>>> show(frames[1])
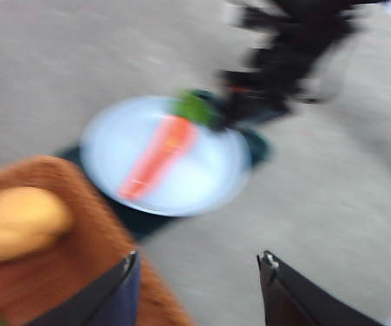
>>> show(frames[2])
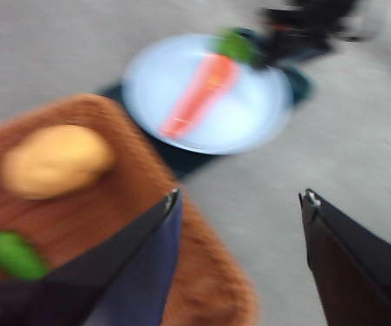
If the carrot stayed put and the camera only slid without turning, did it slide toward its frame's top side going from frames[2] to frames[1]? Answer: yes
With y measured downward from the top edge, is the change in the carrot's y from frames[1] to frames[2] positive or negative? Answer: negative
